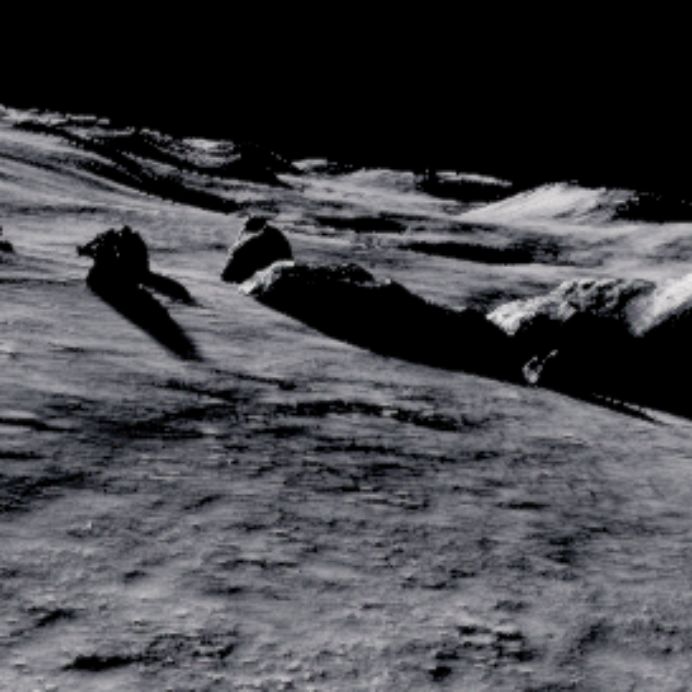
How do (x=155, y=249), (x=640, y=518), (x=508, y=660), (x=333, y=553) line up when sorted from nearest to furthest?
(x=508, y=660) < (x=333, y=553) < (x=640, y=518) < (x=155, y=249)

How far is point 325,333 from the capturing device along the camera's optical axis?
27834mm

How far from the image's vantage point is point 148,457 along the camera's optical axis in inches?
553

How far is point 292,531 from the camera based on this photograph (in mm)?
12239

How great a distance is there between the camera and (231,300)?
29813mm

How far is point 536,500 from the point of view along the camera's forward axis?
15.3 metres

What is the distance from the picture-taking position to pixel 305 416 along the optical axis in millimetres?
17730

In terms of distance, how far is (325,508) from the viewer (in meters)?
13.3

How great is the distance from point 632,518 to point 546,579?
13.1 ft

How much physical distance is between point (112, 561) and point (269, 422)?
6856 millimetres

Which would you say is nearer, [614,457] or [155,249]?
[614,457]

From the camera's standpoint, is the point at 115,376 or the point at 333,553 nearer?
the point at 333,553

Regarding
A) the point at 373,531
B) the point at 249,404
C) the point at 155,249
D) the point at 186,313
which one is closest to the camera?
the point at 373,531

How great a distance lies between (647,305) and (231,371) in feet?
65.4

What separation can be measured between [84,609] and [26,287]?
1685 cm

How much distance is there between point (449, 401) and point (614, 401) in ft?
31.2

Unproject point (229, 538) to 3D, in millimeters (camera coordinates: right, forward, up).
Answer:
(-1732, 11641, -2877)

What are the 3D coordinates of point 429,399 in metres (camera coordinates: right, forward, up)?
(2.13, 20.99, -1.48)

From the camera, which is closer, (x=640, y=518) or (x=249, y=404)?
(x=640, y=518)

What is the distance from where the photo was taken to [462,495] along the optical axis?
14885 millimetres

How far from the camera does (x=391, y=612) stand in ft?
34.0

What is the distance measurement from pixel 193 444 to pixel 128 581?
16.8 ft

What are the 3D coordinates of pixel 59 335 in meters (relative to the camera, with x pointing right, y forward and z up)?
(-7.08, 20.14, 0.14)
